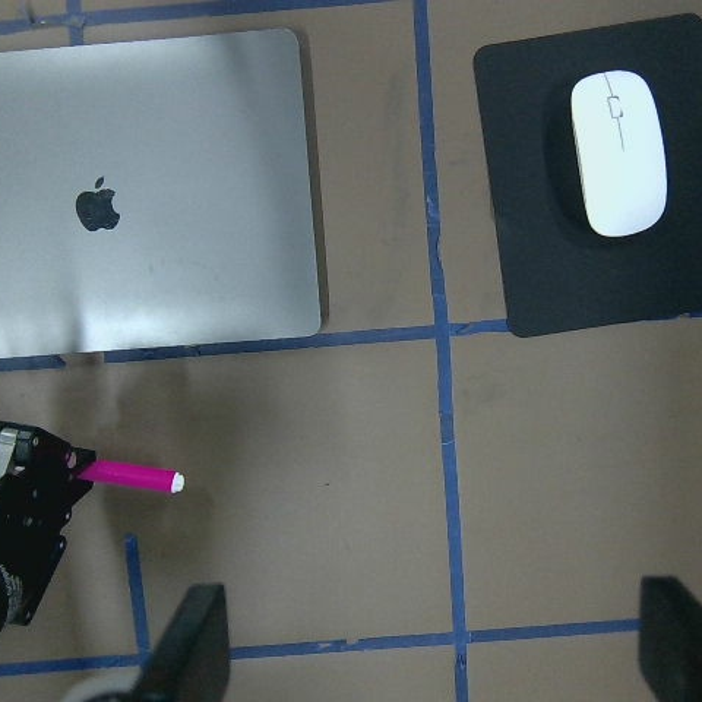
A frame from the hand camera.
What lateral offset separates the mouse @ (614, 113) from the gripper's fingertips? 14.8 centimetres to the right, more or less.
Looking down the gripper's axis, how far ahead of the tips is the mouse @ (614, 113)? Approximately 31.9 centimetres.
